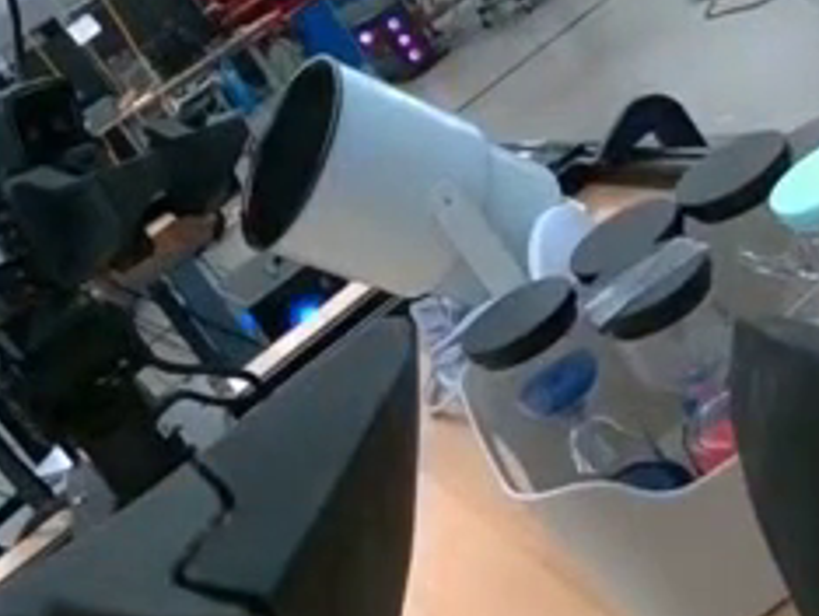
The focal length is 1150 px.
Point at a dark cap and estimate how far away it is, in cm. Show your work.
Pixel: (733, 180)
Edges: (680, 206), (789, 152)
Size in pixels = √((789 - 680)² + (206 - 152)²) = 122 px
Real size ≈ 4.3 cm
Depth = focal length × real size / size in pixels = 1150 × 4.3 / 122 = 40.5 cm
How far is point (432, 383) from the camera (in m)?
0.672
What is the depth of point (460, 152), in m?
0.605
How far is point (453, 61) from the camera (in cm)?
462.1
